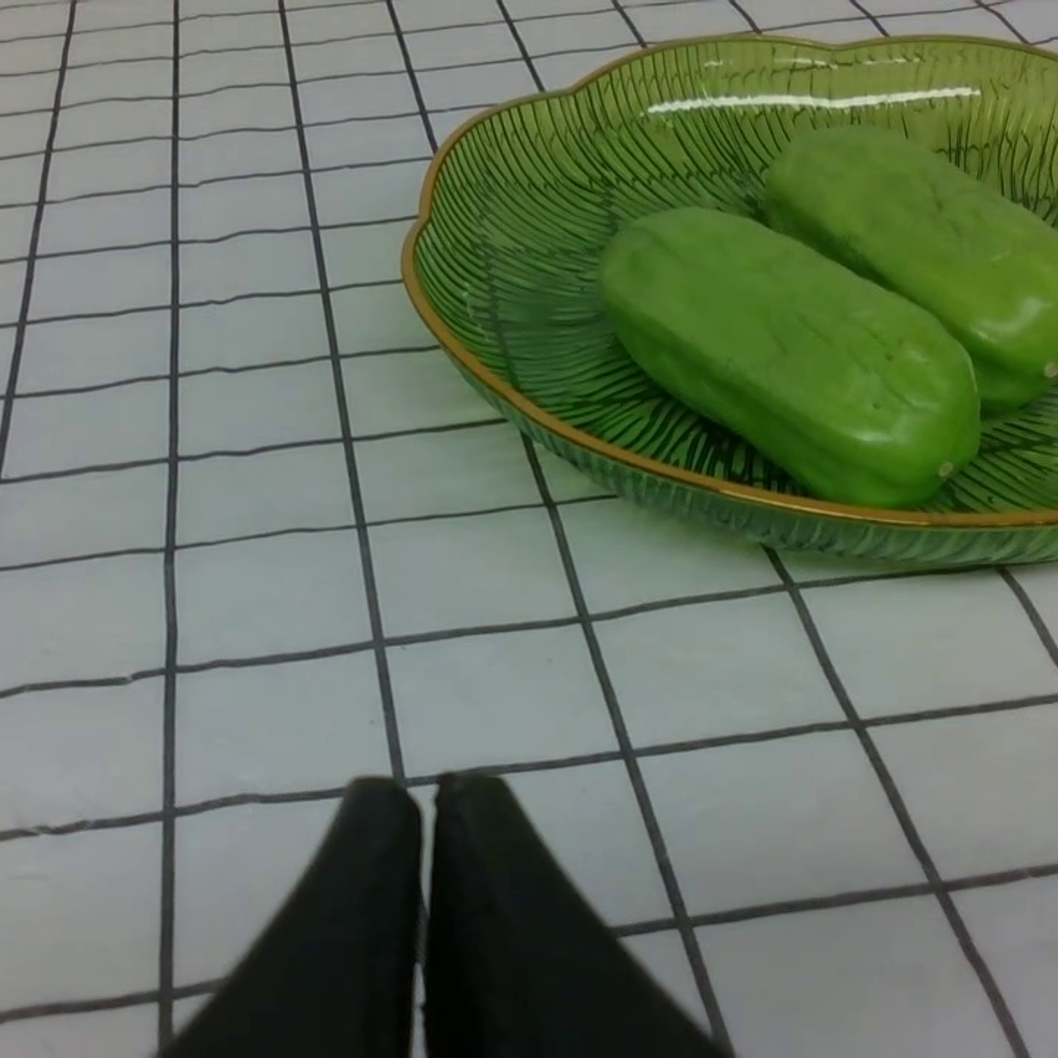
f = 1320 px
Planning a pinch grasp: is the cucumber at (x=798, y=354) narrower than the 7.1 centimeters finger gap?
yes
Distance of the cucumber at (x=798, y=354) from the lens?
The depth is 0.300 meters.
